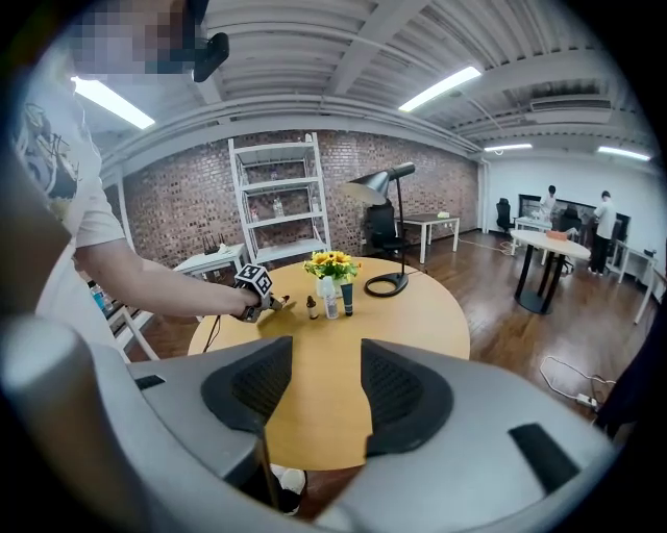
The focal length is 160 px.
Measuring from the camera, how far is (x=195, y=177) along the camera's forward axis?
1735mm

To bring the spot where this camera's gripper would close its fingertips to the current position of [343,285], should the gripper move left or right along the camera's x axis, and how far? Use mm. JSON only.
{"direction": "right", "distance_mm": 47}

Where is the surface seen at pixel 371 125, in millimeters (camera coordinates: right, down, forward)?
(760, -2490, 2295)

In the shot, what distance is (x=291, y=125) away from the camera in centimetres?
194.3

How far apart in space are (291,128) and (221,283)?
272.1cm

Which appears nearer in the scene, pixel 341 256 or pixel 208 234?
pixel 341 256

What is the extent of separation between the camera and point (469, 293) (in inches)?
62.31

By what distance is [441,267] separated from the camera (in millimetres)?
2317

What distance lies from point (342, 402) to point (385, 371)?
0.28m

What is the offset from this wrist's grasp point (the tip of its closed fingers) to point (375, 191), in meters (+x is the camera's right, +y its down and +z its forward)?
(0.141, -0.259, 0.322)

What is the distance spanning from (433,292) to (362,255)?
2439mm

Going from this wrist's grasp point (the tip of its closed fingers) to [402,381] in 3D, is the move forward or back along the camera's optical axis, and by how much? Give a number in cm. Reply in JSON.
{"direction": "back", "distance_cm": 4.8}

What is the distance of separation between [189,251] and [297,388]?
2782mm

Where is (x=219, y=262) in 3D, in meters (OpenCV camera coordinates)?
(-1.227, 0.020, 1.532)

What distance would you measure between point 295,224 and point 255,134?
5.059 ft

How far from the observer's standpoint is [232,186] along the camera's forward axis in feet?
6.48

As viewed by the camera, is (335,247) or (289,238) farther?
(335,247)

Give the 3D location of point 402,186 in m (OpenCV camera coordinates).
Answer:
(1.481, -1.515, 2.857)

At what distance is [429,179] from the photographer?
303.0cm

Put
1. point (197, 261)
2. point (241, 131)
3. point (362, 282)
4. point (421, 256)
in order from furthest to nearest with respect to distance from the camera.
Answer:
point (421, 256)
point (241, 131)
point (197, 261)
point (362, 282)

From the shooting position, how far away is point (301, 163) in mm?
2178

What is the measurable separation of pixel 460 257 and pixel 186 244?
481.5cm

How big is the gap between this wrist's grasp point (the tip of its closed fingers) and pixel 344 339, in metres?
0.34

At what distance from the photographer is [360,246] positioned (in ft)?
9.49

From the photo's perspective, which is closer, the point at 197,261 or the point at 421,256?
the point at 197,261

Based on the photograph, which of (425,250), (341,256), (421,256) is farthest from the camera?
(425,250)

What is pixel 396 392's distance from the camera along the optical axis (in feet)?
0.20
